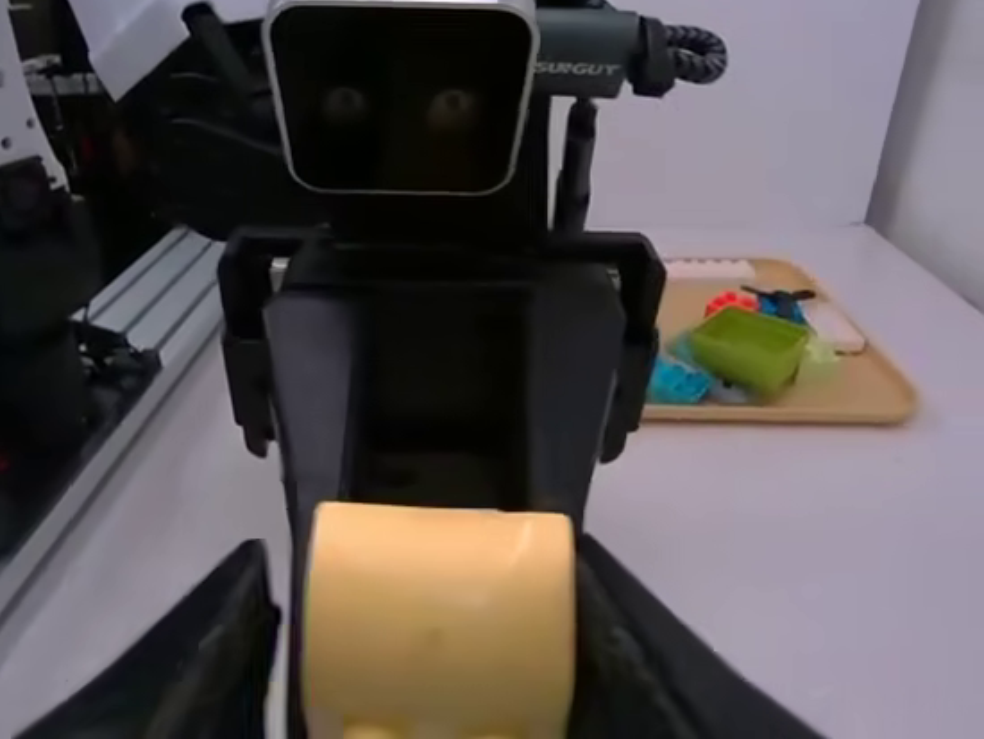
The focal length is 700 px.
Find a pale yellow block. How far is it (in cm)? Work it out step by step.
Location: (437, 609)
Opposite edges: (305, 620), (573, 620)
Size in pixels = 573 - 305 = 268 px
Real size: about 3.1 cm
Depth = focal length * real size / size in pixels = 700 * 3.1 / 268 = 8.1 cm
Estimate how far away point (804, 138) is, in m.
0.752
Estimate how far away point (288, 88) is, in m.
0.107
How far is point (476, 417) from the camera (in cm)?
15.3
